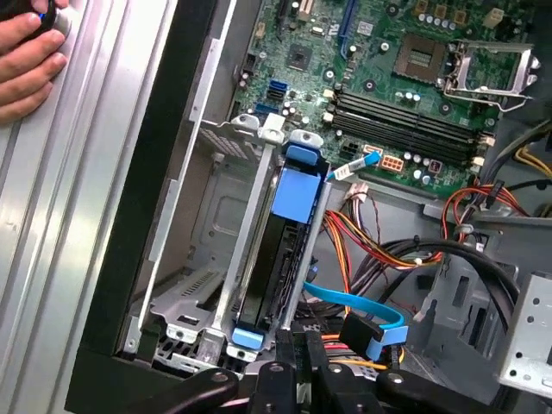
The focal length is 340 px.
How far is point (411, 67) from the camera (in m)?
0.318
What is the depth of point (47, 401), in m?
0.356
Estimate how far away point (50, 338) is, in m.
0.355
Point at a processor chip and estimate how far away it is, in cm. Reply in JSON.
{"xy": [420, 56], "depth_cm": 31.8}
